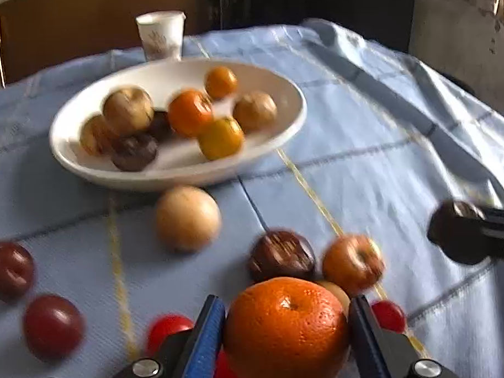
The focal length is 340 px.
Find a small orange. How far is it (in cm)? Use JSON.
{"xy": [285, 334], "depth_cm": 10.3}
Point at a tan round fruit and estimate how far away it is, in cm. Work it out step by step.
Location: (187, 214)
Edges: (155, 219), (221, 219)
Span in the image = 221 − 155 = 66 px
Physical span ≈ 4.3 cm
Distance from the camera = focal length × physical span / span in the image = 340 × 4.3 / 66 = 22.2 cm
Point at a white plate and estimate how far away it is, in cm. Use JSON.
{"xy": [159, 87], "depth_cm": 37.9}
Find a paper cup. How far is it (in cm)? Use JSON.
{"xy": [159, 30], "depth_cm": 40.2}
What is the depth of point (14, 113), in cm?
36.0
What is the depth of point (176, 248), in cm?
21.6
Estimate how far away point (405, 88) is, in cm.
46.3
